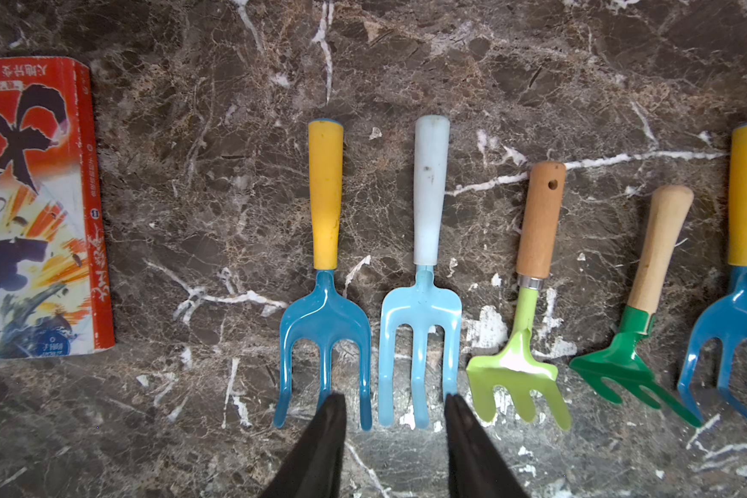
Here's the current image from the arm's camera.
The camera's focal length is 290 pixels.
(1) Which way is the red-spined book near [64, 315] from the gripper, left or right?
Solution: left
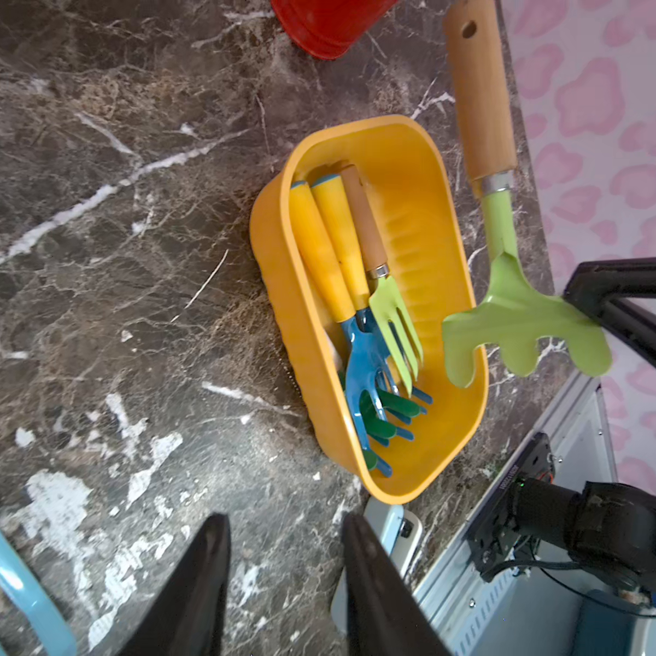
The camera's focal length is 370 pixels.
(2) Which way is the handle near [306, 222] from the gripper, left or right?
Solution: right
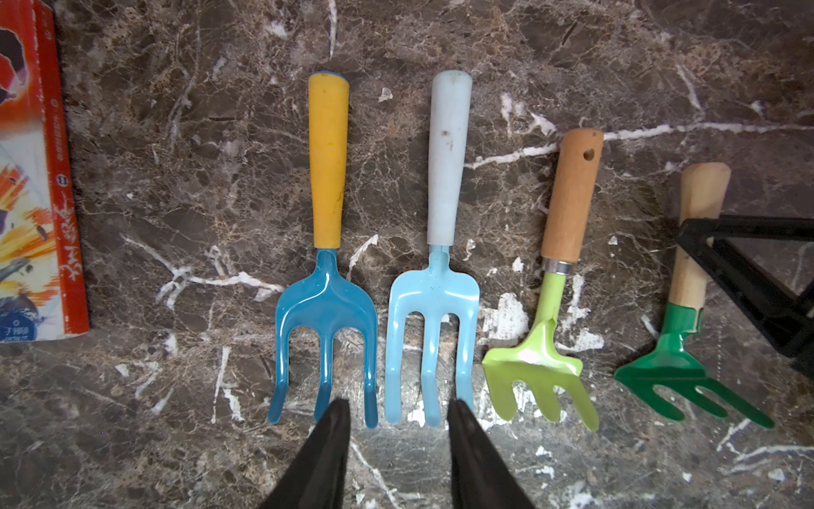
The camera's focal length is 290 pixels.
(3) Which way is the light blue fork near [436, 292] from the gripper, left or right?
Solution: right
